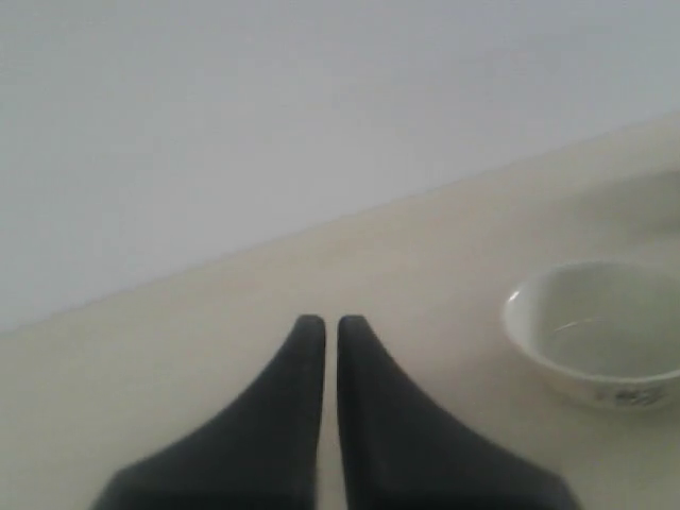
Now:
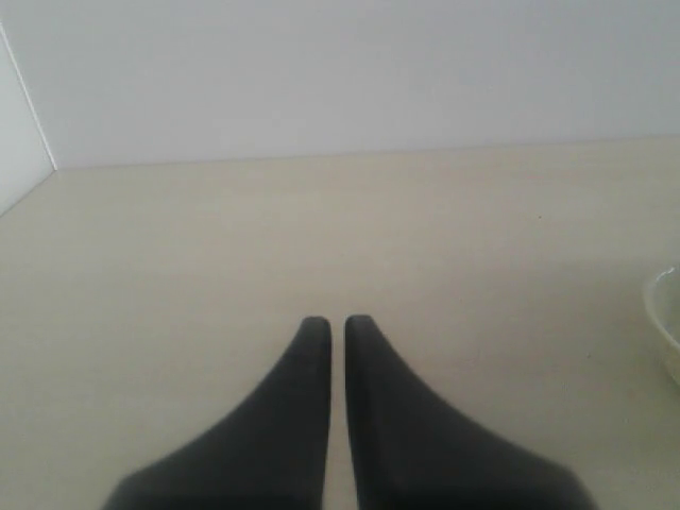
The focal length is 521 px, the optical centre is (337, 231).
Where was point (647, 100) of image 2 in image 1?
[476, 127]
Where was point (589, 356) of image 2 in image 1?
[490, 376]
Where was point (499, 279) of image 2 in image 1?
[399, 331]
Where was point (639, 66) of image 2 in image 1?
[457, 102]
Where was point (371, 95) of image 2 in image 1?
[239, 198]
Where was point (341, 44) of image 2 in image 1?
[194, 163]
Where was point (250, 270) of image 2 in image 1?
[164, 411]
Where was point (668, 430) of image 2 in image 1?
[573, 422]
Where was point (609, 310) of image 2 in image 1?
[497, 326]
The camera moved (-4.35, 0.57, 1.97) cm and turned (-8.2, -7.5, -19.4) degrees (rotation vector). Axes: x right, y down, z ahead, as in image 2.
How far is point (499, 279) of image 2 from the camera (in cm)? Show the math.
Same point in image 1: (399, 331)
Lens distortion: small
Without the rotation = (399, 331) rotated by (8.2, 7.5, 19.4) degrees = (442, 284)
Parallax in x = 442 - 499 = -57 px
Pixels from centre = 442 - 337 = 105 px
Depth = (focal length · move right - pixels from centre · move ahead) / parallax = (521 · (-4.35) - 105 · 1.97) / (-57) = (-2266.35 - 206.85) / (-57) = -2473.2 / (-57) = 43.4 cm
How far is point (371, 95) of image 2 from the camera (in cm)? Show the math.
Same point in image 1: (239, 198)
Lens distortion: small
Without the rotation = (239, 198) rotated by (8.2, 7.5, 19.4) degrees = (335, 104)
Parallax in x = 335 - 371 = -36 px
Pixels from centre = 335 - 337 = -2 px
Depth = (focal length · move right - pixels from centre · move ahead) / parallax = (521 · (-4.35) - (-2) · 1.97) / (-36) = (-2266.35 - (-3.94)) / (-36) = -2262.41 / (-36) = 62.8 cm
